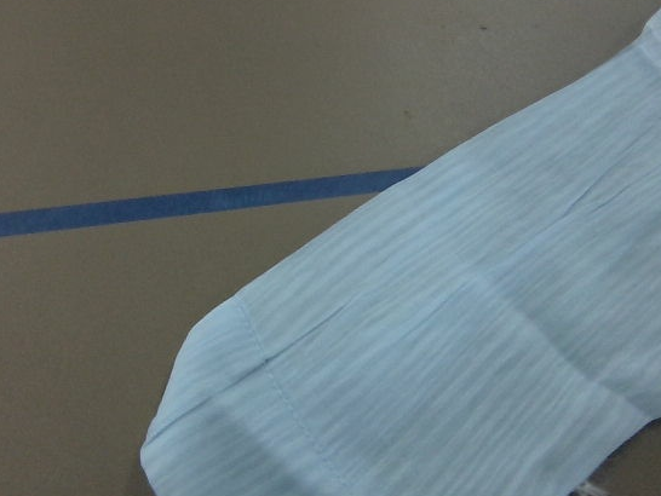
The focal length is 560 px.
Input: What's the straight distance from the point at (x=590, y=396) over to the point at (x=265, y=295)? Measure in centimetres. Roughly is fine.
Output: Approximately 12cm
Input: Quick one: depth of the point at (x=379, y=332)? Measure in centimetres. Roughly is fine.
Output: Approximately 20cm
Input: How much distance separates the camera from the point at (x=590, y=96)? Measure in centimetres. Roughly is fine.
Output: Approximately 26cm
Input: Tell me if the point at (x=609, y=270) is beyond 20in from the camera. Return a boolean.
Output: False
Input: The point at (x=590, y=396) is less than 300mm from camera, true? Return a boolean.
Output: True
